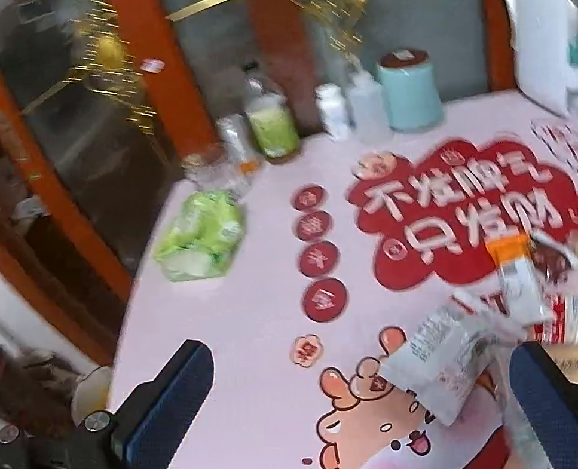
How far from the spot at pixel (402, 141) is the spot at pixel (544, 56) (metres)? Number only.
0.312

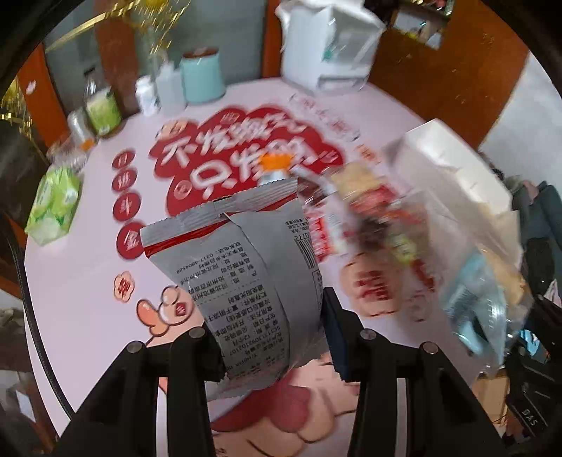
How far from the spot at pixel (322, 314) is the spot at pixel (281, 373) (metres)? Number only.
0.038

